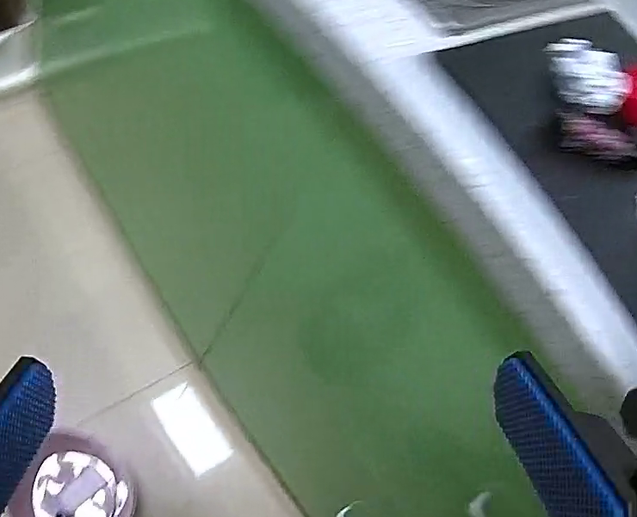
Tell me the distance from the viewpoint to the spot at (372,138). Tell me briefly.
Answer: Measured from the camera, the spot at (372,138) is 36.4 centimeters away.
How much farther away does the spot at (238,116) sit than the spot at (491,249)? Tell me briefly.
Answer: Depth-wise, the spot at (238,116) exceeds the spot at (491,249) by 17.6 centimeters.
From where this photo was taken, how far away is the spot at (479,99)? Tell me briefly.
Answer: In this image, the depth of the spot at (479,99) is roughly 35.4 centimeters.
